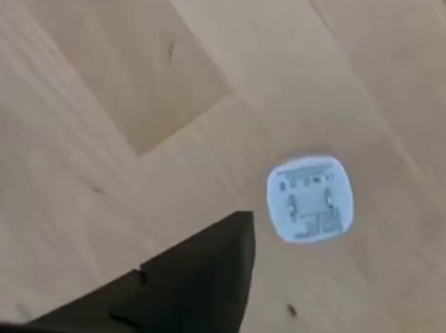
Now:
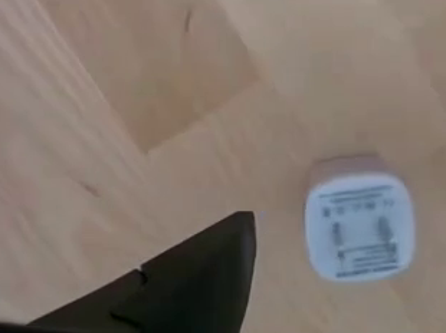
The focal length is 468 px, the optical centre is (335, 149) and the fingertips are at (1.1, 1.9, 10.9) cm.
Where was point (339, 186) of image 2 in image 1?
[292, 166]
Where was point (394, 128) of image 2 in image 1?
[340, 125]
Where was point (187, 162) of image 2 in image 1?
[175, 163]
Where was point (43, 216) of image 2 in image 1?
[59, 215]
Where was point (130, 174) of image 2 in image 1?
[129, 175]
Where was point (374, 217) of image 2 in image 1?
[320, 188]
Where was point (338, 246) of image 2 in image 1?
[294, 213]
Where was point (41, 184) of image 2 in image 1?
[56, 188]
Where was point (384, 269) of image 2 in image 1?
[332, 229]
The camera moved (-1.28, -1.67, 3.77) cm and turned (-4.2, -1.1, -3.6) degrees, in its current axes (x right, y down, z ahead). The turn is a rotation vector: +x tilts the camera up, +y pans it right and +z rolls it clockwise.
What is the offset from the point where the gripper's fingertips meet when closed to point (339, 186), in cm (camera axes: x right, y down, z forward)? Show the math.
Same point in image 1: (292, 166)
Lens distortion: small
Corrected for the turn = (292, 166) rotated by (4.2, 1.1, 3.6) degrees = (301, 129)
Parallax in y = 129 - 186 = -57 px
Pixels from centre = 129 - 149 = -20 px
Depth = (focal length × move down - pixels from centre × move ahead) / parallax = (468 × (-1.67) - (-20) × 3.77) / (-57) = (-781.56 - (-75.4)) / (-57) = -706.16 / (-57) = 12.4 cm
Right of the camera = (x - centre x) × depth / focal length = (339 - 335) × 12.4 / 468 = 0.1 cm
Down from the camera = (y - centre y) × depth / focal length = (186 - 149) × 12.4 / 468 = 1.0 cm
From the fingertips = (right, down, depth) - fingertips = (0.1, 1.0, 12.4) - (1.1, 1.9, 10.9) = (-1.0, -0.9, 1.5) cm
Between the fingers? no
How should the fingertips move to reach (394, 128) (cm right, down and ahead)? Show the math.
Same point in image 1: (340, 125)
Lens distortion: small
Corrected for the turn = (340, 125) rotated by (4.2, 1.1, 3.6) degrees = (352, 91)
Parallax in x = 352 - 394 = -42 px
Pixels from centre = 352 - 335 = 17 px
Depth = (focal length × move right - pixels from centre × move ahead) / parallax = (468 × (-1.28) - 17 × 3.77) / (-42) = (-599.04 - 64.09) / (-42) = -663.13 / (-42) = 15.8 cm
Right of the camera = (x - centre x) × depth / focal length = (394 - 335) × 15.8 / 468 = 2.0 cm
Down from the camera = (y - centre y) × depth / focal length = (128 - 149) × 15.8 / 468 = -0.7 cm
From the fingertips = (right, down, depth) - fingertips = (2.0, -0.7, 15.8) - (1.1, 1.9, 10.9) = (0.9, -2.6, 4.9) cm
Between the fingers? no
